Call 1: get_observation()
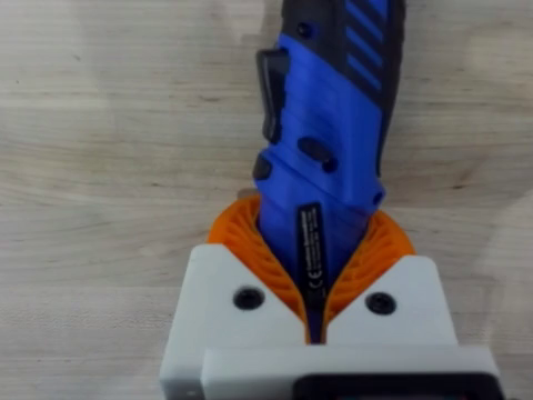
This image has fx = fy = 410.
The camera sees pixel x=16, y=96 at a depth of 7.6 inches.
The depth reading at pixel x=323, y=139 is 6.3 inches.
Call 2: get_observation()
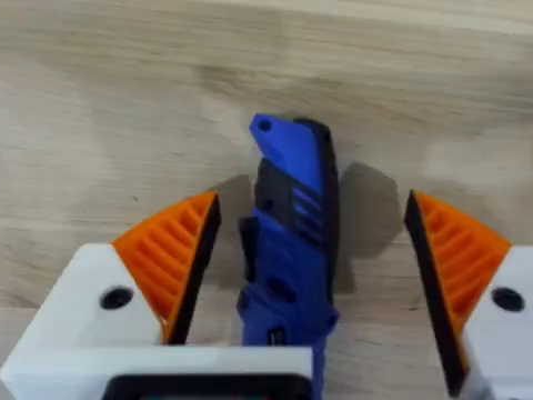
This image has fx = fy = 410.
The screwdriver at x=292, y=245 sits 8.2 inches from the camera.
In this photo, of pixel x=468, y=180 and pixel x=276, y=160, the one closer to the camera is pixel x=276, y=160.
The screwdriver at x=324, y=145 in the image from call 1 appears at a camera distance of 6.3 inches.
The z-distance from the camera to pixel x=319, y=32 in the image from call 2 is 9.5 inches.
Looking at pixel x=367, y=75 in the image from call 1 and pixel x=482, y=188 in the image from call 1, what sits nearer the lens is pixel x=367, y=75 in the image from call 1.
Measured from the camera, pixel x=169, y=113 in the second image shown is 9.7 inches away.
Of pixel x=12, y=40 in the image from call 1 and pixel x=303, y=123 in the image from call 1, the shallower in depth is pixel x=303, y=123 in the image from call 1.
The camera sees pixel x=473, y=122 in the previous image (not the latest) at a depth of 7.2 inches.
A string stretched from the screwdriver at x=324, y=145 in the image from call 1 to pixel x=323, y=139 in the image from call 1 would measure 0.1 inches.
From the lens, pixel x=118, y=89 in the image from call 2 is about 9.7 inches away.
